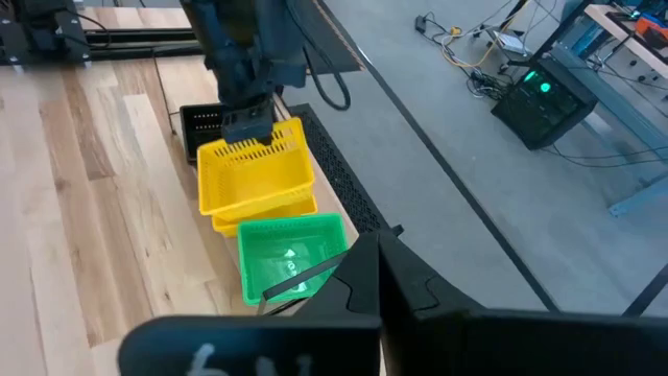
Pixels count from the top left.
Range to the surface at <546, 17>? about 345 centimetres
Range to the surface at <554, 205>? about 231 centimetres
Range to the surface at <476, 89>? about 285 centimetres
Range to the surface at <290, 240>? about 56 centimetres
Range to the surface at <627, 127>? about 228 centimetres
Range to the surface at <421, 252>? about 174 centimetres
